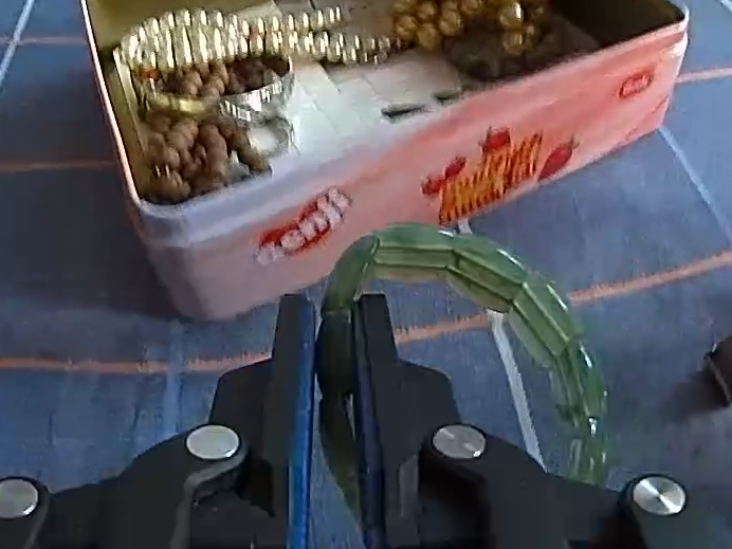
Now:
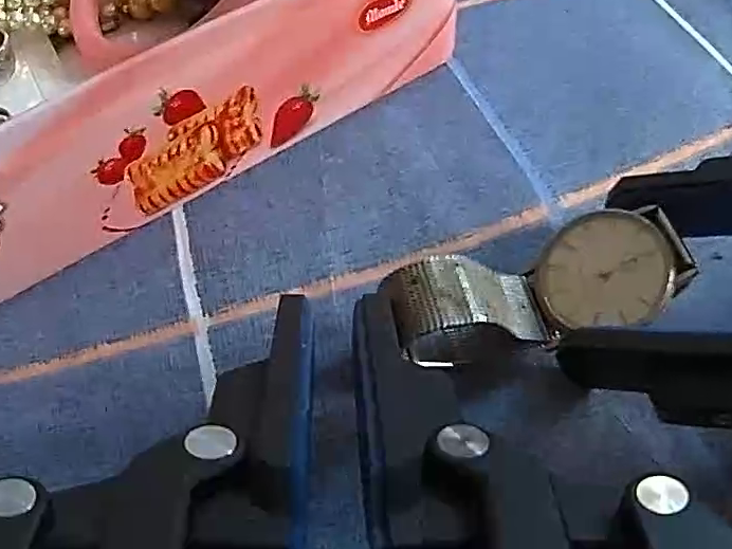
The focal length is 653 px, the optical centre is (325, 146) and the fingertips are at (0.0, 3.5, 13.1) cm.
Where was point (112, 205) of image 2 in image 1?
[421, 213]
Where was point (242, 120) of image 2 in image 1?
[528, 157]
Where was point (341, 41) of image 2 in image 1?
[604, 105]
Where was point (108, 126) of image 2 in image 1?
[443, 151]
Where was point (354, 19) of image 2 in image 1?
[616, 90]
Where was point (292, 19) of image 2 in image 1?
[582, 85]
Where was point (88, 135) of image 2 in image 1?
[425, 156]
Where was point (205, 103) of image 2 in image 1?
[511, 141]
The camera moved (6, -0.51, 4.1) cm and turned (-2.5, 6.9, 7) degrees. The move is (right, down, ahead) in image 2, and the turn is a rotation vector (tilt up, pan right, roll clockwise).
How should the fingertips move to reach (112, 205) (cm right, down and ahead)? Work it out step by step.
Match in image 1: (421, 213)
Lens distortion: small
With the camera's turn undone = (421, 213) rotated by (2.5, -6.9, -7) degrees = (347, 177)
Disparity in x = 347 - 112 = 235 px
Pixels from centre = 347 - 325 = 22 px
Depth = (focal length · move right - pixels from centre · move ahead) / disparity = (653 · 6 - 22 · 4.1) / 235 = (3918 - 90.2) / 235 = 3827.8 / 235 = 16.3 cm
Right of the camera ≈ -5.5 cm
Down from the camera ≈ 1.5 cm
From the fingertips = (right, down, depth) - fingertips = (-5.5, 1.5, 16.3) - (0.0, 3.5, 13.1) = (-5.5, -2.0, 3.2) cm
Between the fingers? no
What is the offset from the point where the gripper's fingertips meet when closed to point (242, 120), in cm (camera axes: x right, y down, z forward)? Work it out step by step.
Match in image 1: (528, 157)
Lens distortion: small
With the camera's turn undone = (528, 157) rotated by (2.5, -6.9, -7) degrees = (443, 109)
Disparity in x = 443 - 242 = 201 px
Pixels from centre = 443 - 325 = 118 px
Depth = (focal length · move right - pixels from centre · move ahead) / disparity = (653 · 6 - 118 · 4.1) / 201 = (3918 - 483.8) / 201 = 3434.2 / 201 = 17.1 cm
Right of the camera = (x - centre x) · depth / focal length = (242 - 325) · 17.1 / 653 = -2.2 cm
Down from the camera = (y - centre y) · depth / focal length = (120 - 146) · 17.1 / 653 = -0.7 cm
From the fingertips = (right, down, depth) - fingertips = (-2.2, -0.7, 17.1) - (0.0, 3.5, 13.1) = (-2.2, -4.2, 4.0) cm
Between the fingers? no
